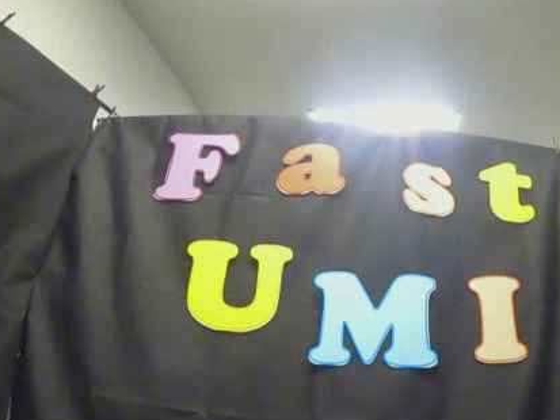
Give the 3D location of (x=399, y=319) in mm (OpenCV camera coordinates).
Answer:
(332, 343, 1148)

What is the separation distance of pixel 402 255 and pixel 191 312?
25.64 inches

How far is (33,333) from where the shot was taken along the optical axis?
3.749 ft

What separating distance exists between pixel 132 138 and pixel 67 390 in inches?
40.96

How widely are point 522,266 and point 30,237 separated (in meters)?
1.569

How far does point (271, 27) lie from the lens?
2.423 metres

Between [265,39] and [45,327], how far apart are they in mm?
2189

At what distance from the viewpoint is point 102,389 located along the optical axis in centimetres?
106.2

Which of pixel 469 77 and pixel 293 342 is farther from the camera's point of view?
pixel 469 77

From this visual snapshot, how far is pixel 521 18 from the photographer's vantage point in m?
1.922

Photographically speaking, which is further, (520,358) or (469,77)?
(469,77)

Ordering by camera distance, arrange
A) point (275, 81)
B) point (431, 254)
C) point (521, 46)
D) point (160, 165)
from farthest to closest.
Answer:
point (275, 81), point (521, 46), point (160, 165), point (431, 254)

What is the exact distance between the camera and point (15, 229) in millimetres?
1203

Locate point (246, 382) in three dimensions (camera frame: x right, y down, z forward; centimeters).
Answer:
(-9.9, 52.2, 108.0)

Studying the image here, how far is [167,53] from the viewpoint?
271.3cm

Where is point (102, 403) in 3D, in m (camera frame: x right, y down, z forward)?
(-0.521, 0.590, 1.044)

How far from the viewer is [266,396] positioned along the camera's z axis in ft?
3.455

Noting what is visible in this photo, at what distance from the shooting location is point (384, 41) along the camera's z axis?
2.369 metres

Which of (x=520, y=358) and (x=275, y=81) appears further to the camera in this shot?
(x=275, y=81)

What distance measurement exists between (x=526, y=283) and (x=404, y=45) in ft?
6.025

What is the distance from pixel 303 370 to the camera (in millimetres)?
1088

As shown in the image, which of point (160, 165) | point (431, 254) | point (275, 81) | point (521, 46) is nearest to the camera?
point (431, 254)

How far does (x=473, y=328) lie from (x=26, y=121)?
1616 mm
